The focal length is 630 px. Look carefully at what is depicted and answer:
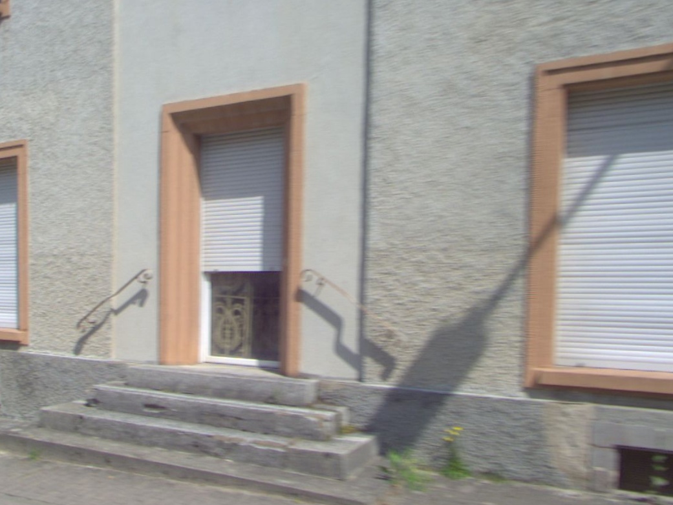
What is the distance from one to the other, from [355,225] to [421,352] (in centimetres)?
115

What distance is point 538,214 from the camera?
490cm

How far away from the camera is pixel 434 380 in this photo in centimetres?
508

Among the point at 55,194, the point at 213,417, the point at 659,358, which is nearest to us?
the point at 659,358

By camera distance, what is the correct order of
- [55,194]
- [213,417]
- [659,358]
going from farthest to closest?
[55,194]
[213,417]
[659,358]

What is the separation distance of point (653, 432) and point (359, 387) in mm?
2025

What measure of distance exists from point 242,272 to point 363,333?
1466 millimetres

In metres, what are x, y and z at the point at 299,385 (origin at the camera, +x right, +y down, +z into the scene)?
(-0.31, 1.07, 5.31)

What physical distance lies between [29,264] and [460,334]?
4767mm

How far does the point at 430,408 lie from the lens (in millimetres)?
5020

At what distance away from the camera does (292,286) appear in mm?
5617

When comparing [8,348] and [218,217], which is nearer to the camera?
[218,217]

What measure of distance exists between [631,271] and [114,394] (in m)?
4.29

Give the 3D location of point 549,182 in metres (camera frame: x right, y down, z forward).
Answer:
(1.48, -0.47, 4.90)

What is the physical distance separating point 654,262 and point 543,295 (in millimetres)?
742

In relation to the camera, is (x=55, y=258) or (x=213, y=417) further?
(x=55, y=258)

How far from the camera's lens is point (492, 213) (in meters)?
5.05

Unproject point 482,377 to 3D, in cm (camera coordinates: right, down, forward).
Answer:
(108, 91, 497)

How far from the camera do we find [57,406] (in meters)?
5.73

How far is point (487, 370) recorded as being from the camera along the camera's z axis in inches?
196

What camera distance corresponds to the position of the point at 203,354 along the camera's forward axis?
631 cm

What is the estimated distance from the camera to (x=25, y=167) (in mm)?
6870

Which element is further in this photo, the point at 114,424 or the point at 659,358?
the point at 114,424
